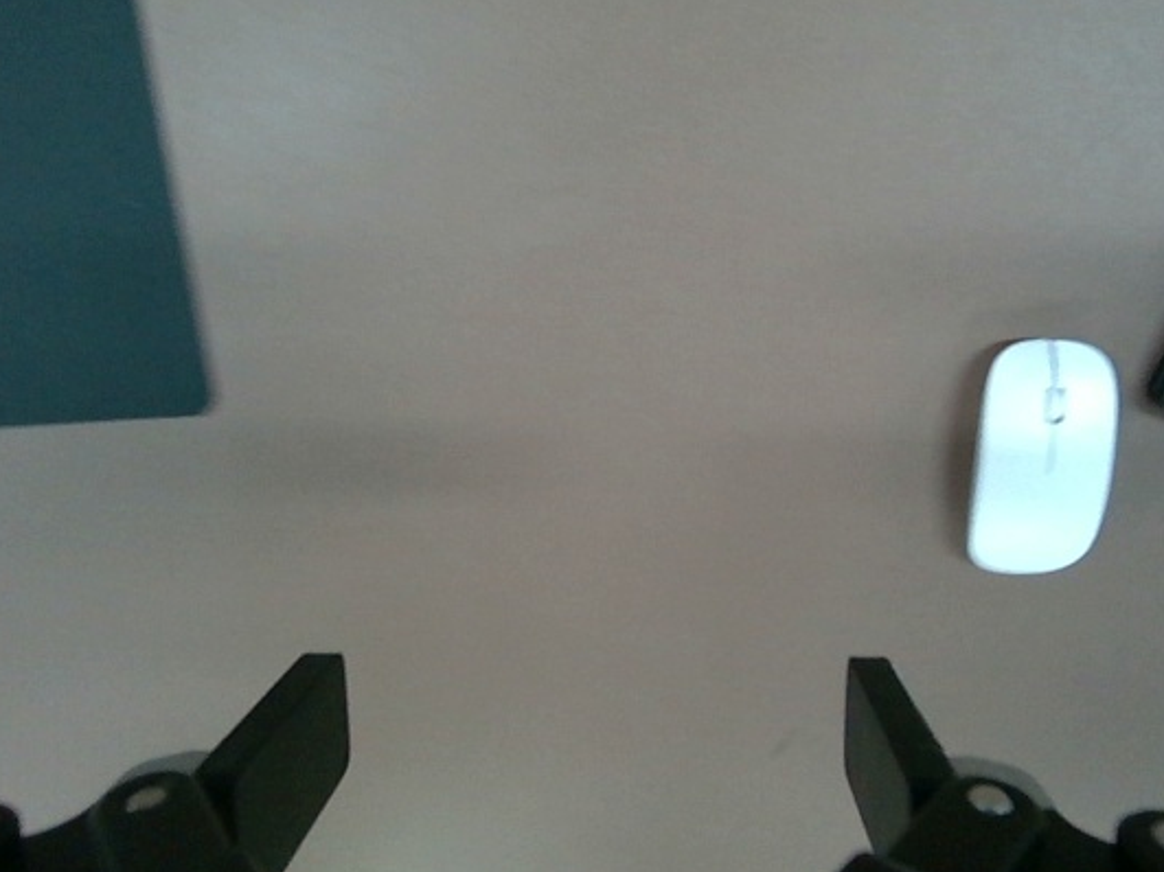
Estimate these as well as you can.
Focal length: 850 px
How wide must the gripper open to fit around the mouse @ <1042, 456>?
2.4 inches
